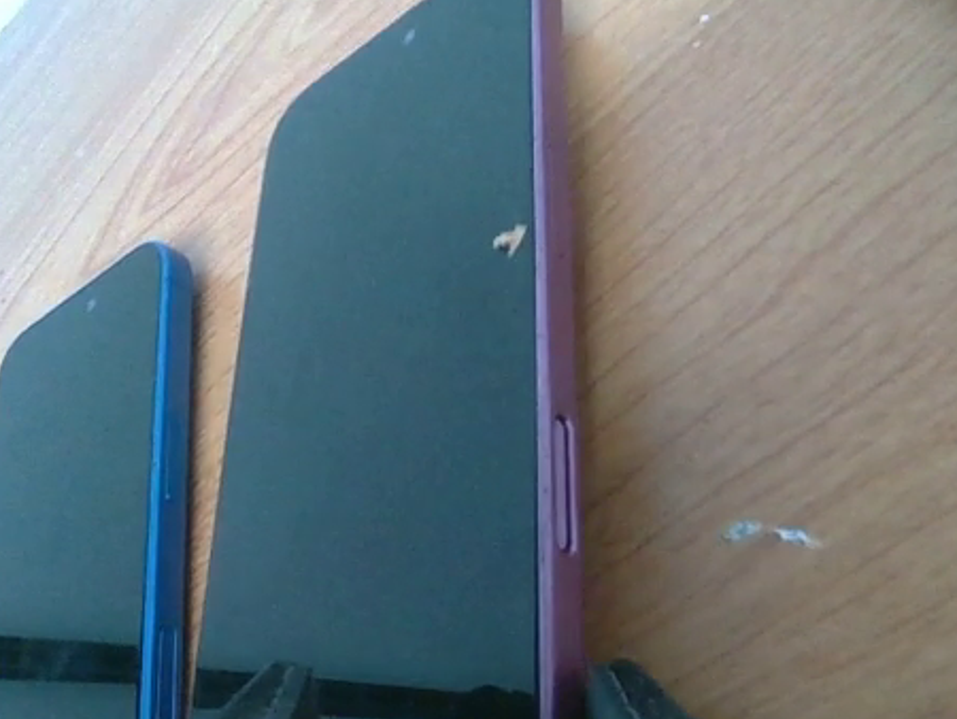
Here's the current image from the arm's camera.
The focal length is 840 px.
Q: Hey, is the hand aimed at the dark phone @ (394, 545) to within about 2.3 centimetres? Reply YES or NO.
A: YES
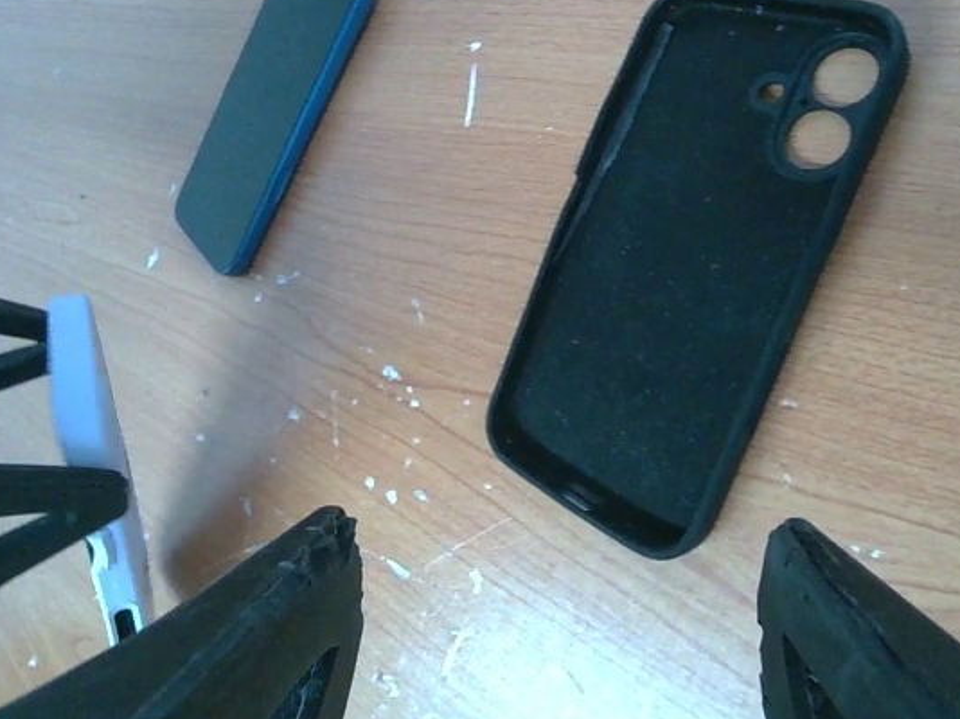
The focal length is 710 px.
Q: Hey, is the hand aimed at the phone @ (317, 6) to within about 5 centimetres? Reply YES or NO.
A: NO
